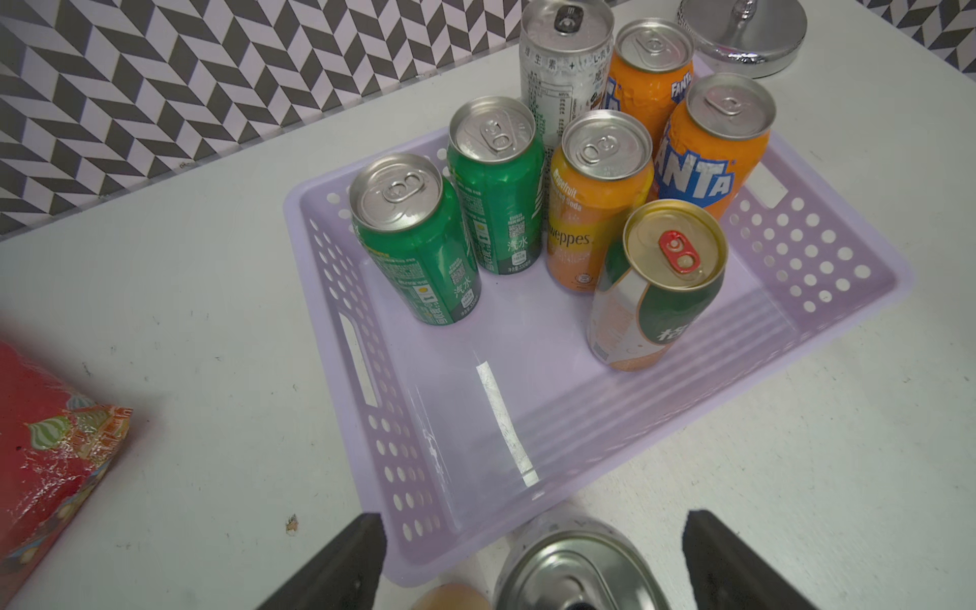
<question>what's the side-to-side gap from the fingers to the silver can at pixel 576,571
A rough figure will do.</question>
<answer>The horizontal offset in the image from the tool tip to the silver can at pixel 576,571 is 2 cm right.</answer>
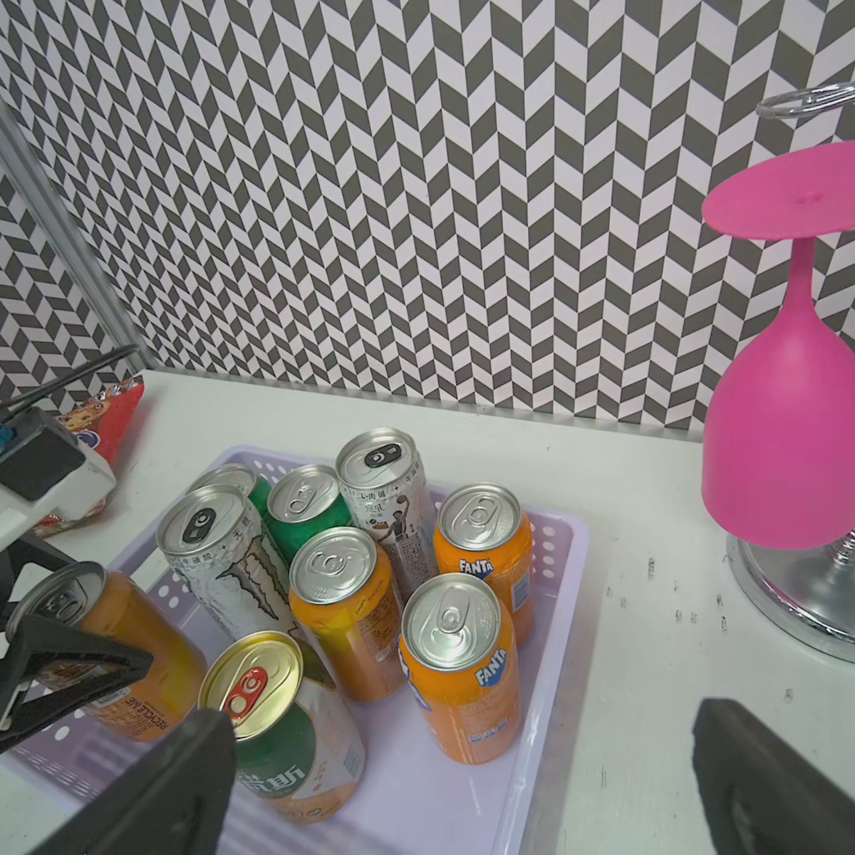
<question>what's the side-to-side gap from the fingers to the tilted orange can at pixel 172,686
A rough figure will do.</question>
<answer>The horizontal offset in the image from the tool tip to the tilted orange can at pixel 172,686 is 17 cm left.</answer>
